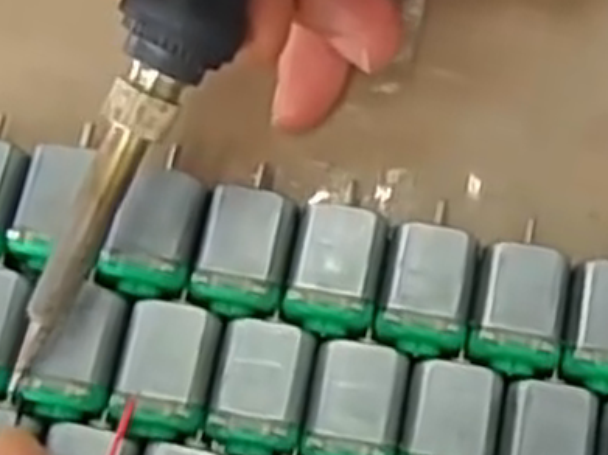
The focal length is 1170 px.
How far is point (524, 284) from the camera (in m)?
0.24
